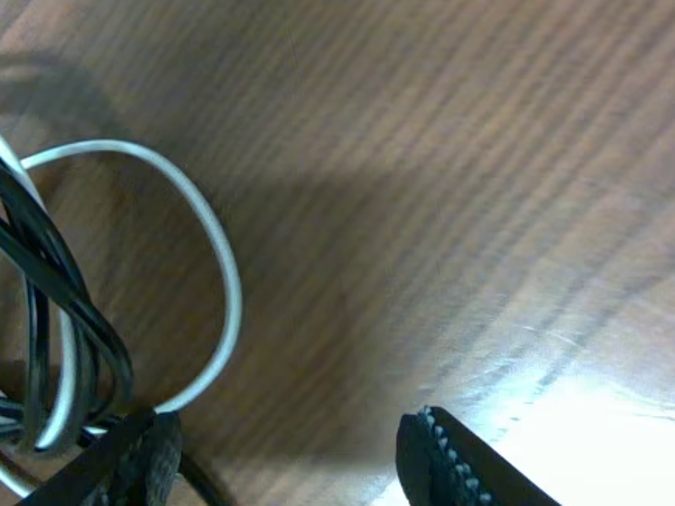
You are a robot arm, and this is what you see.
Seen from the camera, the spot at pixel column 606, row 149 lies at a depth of 13 cm.
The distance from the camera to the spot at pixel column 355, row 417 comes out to 13 cm.
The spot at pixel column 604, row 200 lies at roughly 13 cm from the camera.
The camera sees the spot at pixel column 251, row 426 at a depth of 14 cm.
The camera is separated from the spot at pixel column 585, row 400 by 13 cm.
